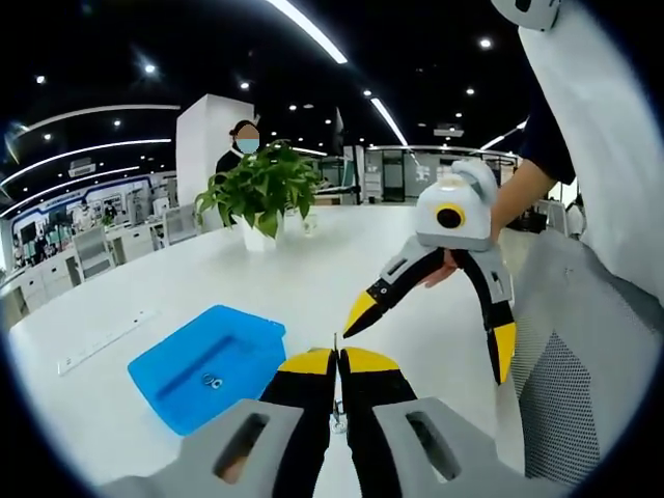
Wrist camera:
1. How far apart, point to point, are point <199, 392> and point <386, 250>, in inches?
approximately 22.0 inches
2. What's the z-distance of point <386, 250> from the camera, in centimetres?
approximately 61.8 centimetres
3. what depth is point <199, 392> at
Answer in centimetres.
approximately 16.8 centimetres
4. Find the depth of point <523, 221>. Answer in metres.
approximately 3.736 metres
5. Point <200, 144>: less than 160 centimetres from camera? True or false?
false
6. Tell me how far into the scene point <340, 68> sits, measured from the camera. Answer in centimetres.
approximately 249.5 centimetres
